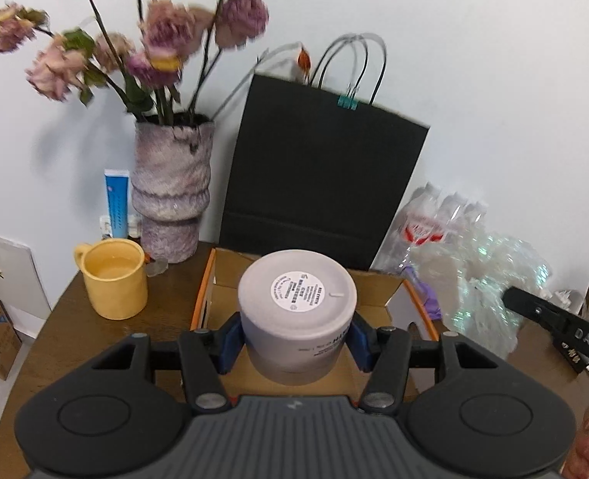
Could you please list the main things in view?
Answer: Flowers, vase, mug, blue tube, black bag, canister, open box, bottles, clear plastic
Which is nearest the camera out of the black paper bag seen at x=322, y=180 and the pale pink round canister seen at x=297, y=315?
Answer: Closer: the pale pink round canister
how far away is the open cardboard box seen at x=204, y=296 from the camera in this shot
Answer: Approximately 34.6 cm.
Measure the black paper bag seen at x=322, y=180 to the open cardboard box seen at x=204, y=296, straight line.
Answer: The distance is about 22.1 cm.
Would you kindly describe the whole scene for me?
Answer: A black gripper holds a pale round canister with a white label above an open cardboard box on a brown table. Behind the box stands a black paper bag, with a yellow mug, a blue and white tube and a textured vase of pinkish flowers to the left. Clear bottles and crumpled clear plastic are on the right, against a pale wall.
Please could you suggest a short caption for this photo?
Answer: Gripper holding a canister over an open box
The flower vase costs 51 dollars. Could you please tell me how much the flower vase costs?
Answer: 51 dollars
